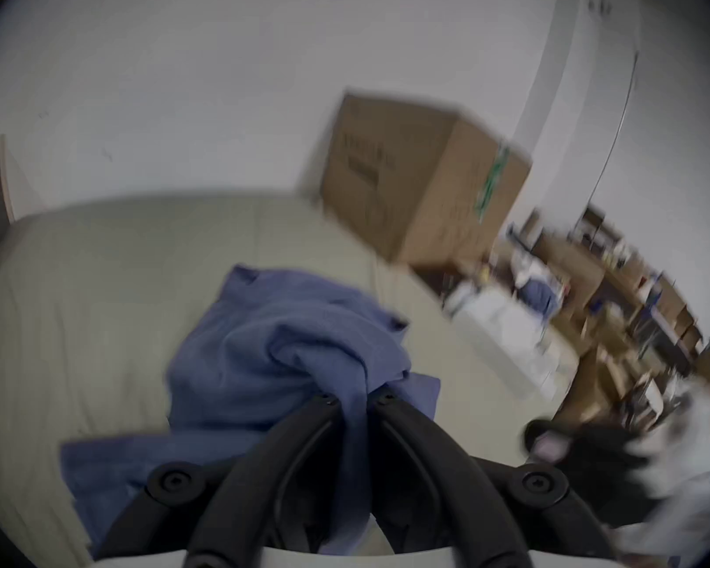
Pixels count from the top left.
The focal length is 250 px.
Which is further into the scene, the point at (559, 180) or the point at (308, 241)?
The point at (559, 180).
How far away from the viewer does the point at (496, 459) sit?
12.4 in.
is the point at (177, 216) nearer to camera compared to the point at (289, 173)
Yes.
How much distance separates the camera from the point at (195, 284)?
17.3 in.
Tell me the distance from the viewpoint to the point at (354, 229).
33.0 in.
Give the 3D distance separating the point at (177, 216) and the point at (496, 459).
37.6 in.
